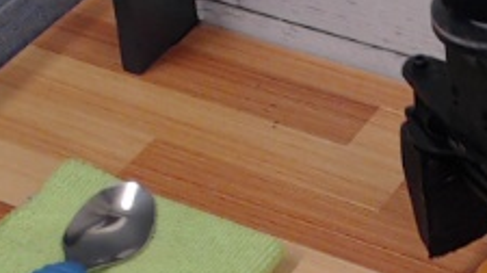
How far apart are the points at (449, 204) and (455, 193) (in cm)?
0.5
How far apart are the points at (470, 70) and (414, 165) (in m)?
0.064
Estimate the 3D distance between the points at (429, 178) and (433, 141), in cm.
1.4
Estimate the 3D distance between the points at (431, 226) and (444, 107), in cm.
5.2
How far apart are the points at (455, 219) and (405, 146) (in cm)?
3.5
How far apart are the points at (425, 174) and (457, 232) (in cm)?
3.4
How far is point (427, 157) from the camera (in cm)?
44.2
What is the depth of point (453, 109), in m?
0.412
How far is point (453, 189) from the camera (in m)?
0.458
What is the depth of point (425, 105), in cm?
44.5
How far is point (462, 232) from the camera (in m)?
0.473
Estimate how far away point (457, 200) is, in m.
0.462
